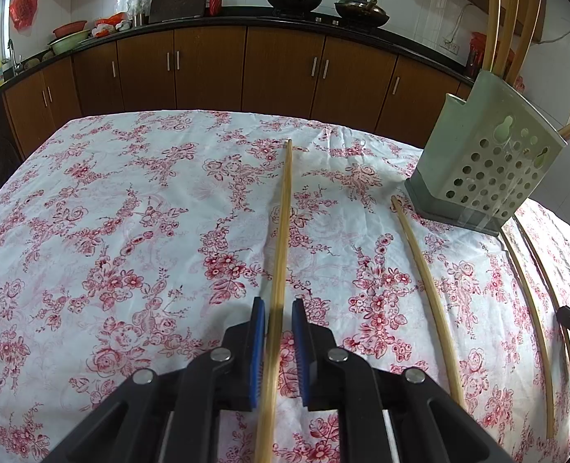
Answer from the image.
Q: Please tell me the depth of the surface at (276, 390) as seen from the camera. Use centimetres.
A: 9.8
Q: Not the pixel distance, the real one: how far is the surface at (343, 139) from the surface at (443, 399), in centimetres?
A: 27.3
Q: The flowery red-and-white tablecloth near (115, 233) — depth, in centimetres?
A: 14.2
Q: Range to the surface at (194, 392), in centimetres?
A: 5.4
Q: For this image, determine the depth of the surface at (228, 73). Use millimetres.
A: 1078
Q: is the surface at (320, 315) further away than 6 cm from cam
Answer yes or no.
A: yes
